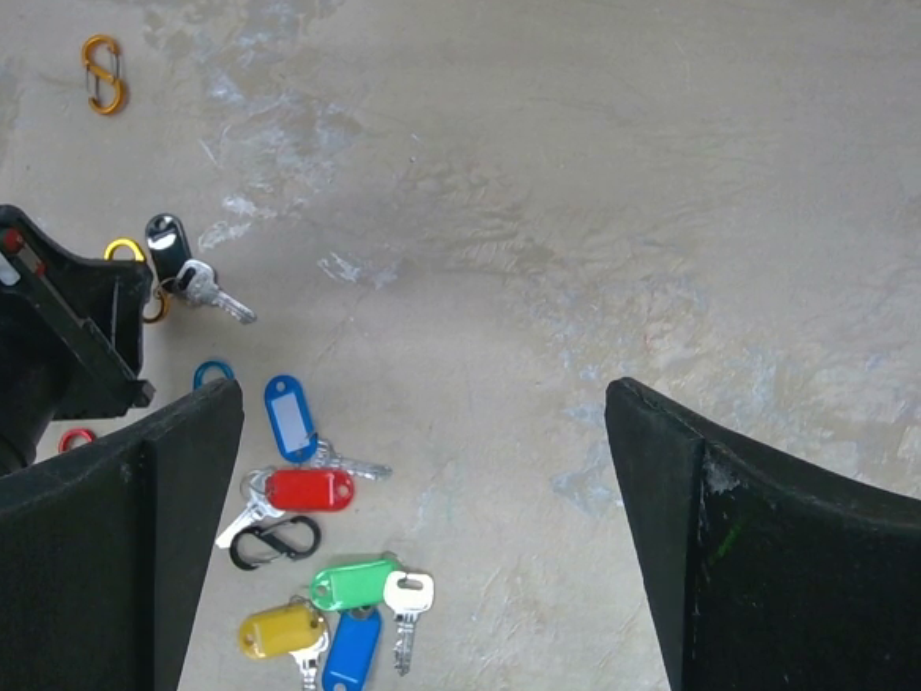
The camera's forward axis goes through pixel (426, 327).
**Question:** Relative to the camera, where is the orange carabiner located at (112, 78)? Axes are x right, y down, z forward; units are cm.
**Answer:** (-19.1, -15.2, 37.4)

